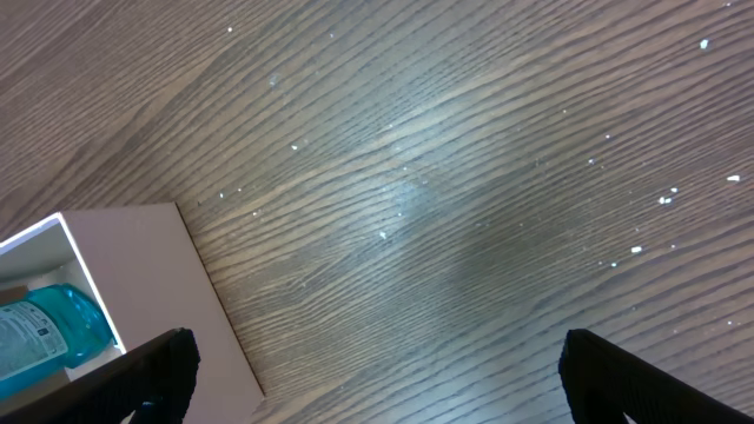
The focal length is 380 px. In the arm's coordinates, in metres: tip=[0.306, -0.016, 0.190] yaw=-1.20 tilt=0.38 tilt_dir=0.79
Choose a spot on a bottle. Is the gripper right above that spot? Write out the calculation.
Bottle: pixel (55, 333)
Spot straight below the gripper: (417, 234)
Gap right in the picture ≈ -0.291 m
Gap up in the picture ≈ -0.086 m
Picture right, in the arm's axes = (cos(yaw), sin(yaw)) = (cos(-1.20), sin(-1.20)) = (0.362, -0.932)
Picture up, in the arm's axes = (-sin(yaw), cos(yaw)) = (0.932, 0.362)
Move = gap right × picture right + gap up × picture up = -0.291 × (0.362, -0.932) + (-0.086) × (0.932, 0.362) = (-0.185, 0.240) m
Goal = tip + move = (0.306, -0.016) + (-0.185, 0.240) = (0.121, 0.224) m
Distance to move = √((-0.185)² + 0.240²) = 0.303 m
Lined up (within 0.02 m)? 0.303 ≥ 0.02, so no
